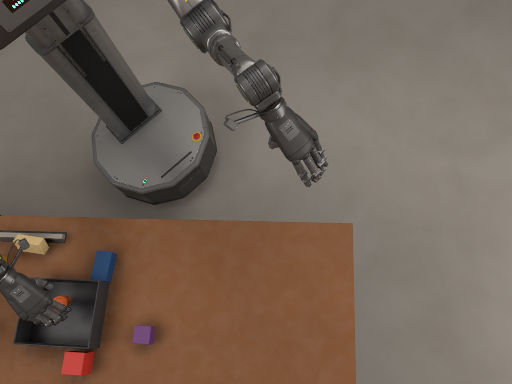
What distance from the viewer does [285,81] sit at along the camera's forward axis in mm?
2356

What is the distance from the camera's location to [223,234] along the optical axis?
4.312 ft

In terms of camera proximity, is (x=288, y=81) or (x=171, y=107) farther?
(x=288, y=81)

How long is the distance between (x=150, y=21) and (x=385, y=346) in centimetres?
222.4

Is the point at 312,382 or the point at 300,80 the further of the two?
the point at 300,80

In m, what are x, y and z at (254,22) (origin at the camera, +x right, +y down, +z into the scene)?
(-0.009, -0.998, 2.503)

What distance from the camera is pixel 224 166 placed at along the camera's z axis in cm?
223.5

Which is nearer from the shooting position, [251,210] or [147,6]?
[251,210]

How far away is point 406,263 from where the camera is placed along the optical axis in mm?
1982

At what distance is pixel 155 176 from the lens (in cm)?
197.5

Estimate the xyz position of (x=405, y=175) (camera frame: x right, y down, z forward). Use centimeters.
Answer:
(74.4, -8.2, 211.5)

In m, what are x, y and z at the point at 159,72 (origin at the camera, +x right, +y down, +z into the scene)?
(-0.560, -0.693, 2.465)

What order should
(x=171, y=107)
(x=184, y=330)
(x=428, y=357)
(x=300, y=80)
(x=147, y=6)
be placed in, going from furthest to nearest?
1. (x=147, y=6)
2. (x=300, y=80)
3. (x=171, y=107)
4. (x=428, y=357)
5. (x=184, y=330)

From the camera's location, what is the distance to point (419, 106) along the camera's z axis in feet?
7.291

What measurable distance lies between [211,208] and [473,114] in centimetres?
142.5

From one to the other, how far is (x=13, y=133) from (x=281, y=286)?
1.991 meters

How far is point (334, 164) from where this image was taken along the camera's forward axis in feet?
7.129

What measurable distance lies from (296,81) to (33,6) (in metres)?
1.509

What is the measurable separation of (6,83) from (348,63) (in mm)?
2026

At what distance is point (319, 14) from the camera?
2471mm

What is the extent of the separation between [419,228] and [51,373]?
1625mm

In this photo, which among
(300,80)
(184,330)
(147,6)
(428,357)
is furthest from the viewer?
(147,6)

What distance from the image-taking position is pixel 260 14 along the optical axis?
2516 millimetres
